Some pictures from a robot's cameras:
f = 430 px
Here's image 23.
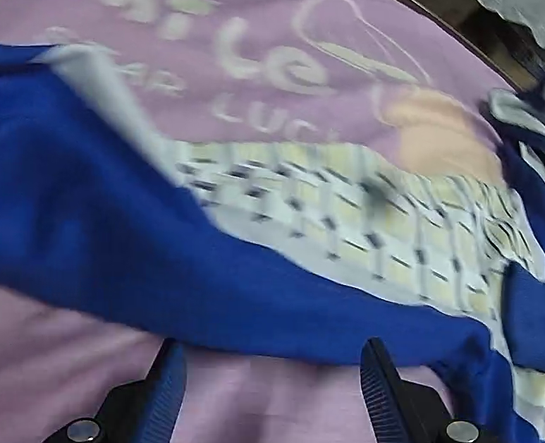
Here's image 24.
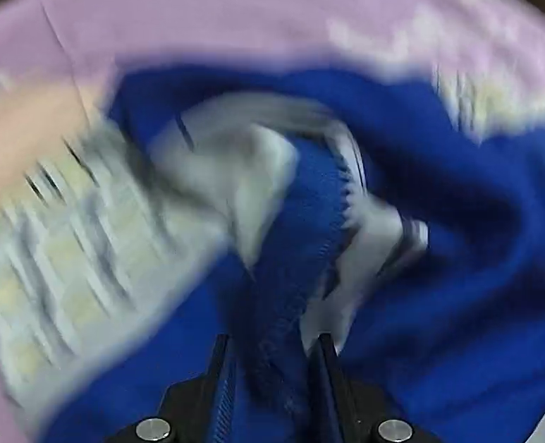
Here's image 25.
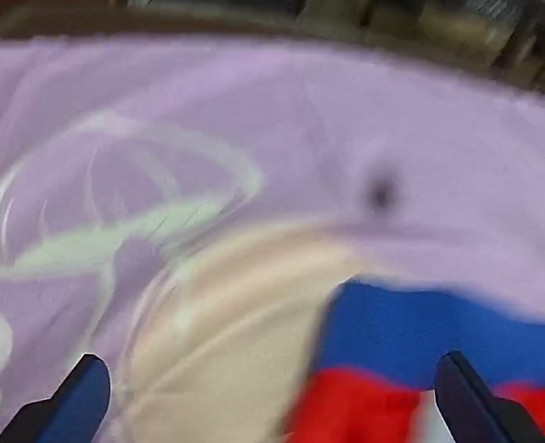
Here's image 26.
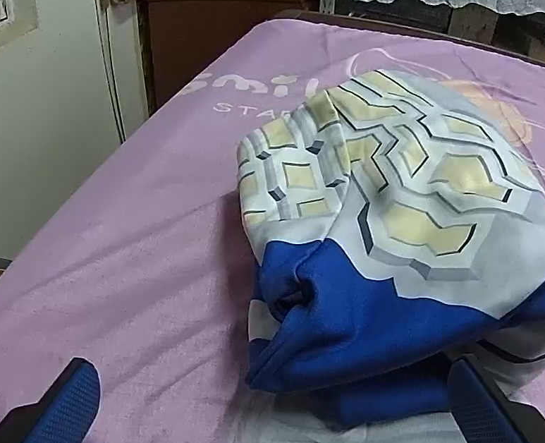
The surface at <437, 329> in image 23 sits 20.8 cm from the camera.
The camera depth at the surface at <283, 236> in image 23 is 20.9 cm.
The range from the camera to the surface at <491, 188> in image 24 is 15.3 cm.
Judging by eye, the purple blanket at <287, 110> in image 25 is 33.9 cm from the camera.
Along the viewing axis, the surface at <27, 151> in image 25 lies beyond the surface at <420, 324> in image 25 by 7.0 cm.
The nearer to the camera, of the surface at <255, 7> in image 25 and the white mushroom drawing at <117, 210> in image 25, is the white mushroom drawing at <117, 210> in image 25.
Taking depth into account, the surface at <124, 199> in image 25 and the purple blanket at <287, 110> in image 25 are 15.7 cm apart.
